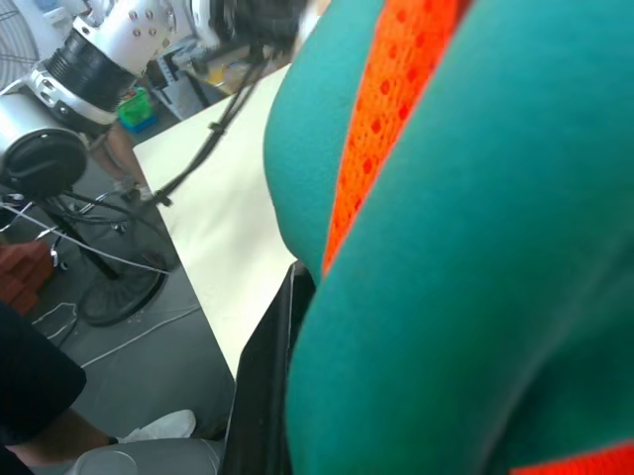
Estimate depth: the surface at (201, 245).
410mm.
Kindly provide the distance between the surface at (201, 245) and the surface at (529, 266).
390mm.
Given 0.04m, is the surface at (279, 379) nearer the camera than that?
No.
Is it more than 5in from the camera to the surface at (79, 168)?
Yes.
